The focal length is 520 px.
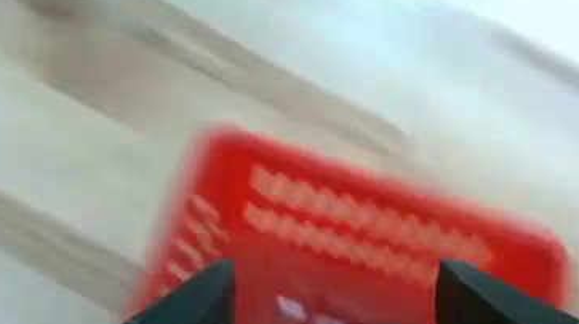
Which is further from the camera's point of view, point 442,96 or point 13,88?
point 442,96

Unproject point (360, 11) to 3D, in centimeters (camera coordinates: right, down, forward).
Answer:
(3.3, -6.9, 24.5)

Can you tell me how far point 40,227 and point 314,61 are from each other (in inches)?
5.10

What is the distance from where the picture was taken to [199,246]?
0.19 m

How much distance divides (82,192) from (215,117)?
0.06 m

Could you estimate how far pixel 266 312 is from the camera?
0.614 feet

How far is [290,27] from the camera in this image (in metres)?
0.24

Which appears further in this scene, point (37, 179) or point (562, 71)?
point (562, 71)

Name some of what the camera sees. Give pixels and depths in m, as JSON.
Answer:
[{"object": "red bin", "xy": [331, 297], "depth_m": 0.192}]

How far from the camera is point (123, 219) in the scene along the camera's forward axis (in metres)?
0.20

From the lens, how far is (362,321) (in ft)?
0.62

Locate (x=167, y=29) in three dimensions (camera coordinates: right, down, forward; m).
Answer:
(-0.052, -0.057, 0.228)

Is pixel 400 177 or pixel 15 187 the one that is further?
pixel 400 177

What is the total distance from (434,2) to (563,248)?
0.13 m

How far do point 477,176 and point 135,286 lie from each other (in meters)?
0.15

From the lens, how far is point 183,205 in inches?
7.85

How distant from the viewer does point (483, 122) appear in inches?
9.11

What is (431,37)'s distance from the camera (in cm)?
24.5
